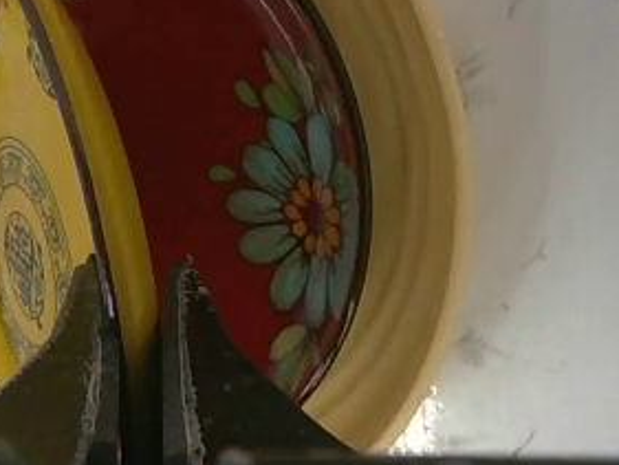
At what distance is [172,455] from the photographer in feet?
0.24

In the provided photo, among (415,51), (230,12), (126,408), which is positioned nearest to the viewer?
(126,408)

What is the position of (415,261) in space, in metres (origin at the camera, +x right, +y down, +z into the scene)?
(0.022, 0.006, 0.193)

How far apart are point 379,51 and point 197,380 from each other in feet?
0.37

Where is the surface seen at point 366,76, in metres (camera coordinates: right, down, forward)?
(0.012, -0.034, 0.187)

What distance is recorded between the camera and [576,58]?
187mm

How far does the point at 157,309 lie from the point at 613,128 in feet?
0.37

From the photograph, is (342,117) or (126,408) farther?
(342,117)

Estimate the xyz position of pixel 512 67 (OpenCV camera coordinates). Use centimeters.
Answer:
(4.3, -3.6, 19.2)

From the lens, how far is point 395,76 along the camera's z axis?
0.19 metres

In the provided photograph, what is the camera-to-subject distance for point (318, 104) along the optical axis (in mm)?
190

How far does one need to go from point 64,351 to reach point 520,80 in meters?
0.13

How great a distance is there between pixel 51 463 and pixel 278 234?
14.2 cm

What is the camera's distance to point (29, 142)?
0.17 m

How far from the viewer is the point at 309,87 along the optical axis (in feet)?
0.63

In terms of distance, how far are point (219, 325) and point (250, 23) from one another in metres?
0.10

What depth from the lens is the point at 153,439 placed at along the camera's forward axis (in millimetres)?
106

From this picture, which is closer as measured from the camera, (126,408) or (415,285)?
(126,408)

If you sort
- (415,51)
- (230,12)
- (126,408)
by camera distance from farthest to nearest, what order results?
(230,12), (415,51), (126,408)

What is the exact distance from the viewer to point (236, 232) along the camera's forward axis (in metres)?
0.21

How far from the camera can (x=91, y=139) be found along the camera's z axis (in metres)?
0.12

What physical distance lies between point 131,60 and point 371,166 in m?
0.07

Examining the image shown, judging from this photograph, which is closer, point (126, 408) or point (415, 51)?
point (126, 408)
